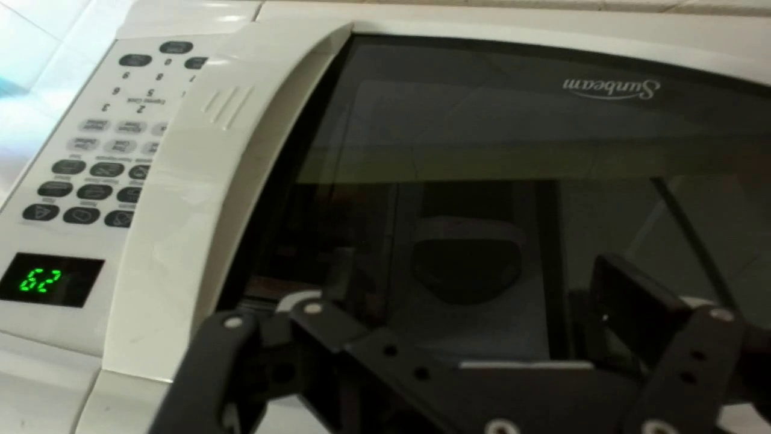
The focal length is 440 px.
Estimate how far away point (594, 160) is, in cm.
20.0
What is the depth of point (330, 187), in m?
0.20
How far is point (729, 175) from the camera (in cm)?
19.3
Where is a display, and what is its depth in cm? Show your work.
Pixel: (46, 279)
Edge pixels: (49, 304), (53, 255)
Size in the image = sqrt((53 - 49)**2 + (304 - 255)**2) = 49 px
Actual size ~ 2.0 cm
Distance from the camera = focal length * actual size / size in the image = 440 * 2.0 / 49 = 18.0 cm
